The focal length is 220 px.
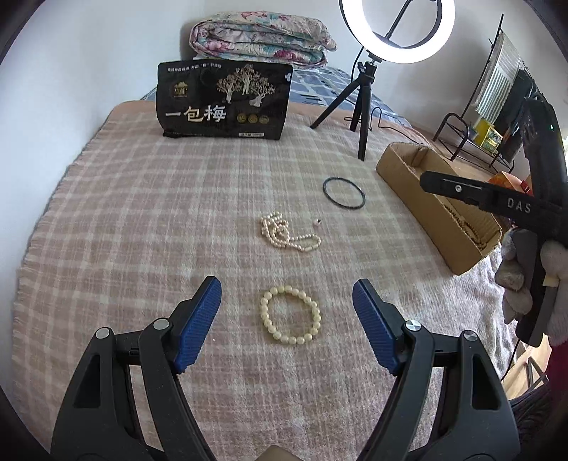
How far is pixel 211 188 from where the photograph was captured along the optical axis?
28.3 cm

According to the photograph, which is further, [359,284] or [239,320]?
[239,320]

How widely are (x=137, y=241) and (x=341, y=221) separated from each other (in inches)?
10.18

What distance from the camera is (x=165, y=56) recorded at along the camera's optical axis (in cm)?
59.4

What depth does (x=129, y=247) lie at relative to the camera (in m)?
0.205

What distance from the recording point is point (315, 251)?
0.822ft

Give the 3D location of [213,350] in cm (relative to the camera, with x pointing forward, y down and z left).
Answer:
(16.6, 11.5, 6.4)

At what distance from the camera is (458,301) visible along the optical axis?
0.234 metres

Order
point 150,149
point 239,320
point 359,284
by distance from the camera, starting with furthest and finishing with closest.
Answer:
point 150,149
point 239,320
point 359,284

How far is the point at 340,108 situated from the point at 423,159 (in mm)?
343

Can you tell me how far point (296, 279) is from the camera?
0.225 m

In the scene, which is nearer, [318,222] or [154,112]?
[318,222]

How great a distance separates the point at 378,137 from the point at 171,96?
488 mm

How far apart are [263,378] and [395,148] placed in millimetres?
421

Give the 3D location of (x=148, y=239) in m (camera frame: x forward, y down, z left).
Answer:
(0.217, 0.018, 0.157)

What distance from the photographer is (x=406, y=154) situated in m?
0.393

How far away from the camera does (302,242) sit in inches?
10.09

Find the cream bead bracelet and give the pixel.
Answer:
(290,315)
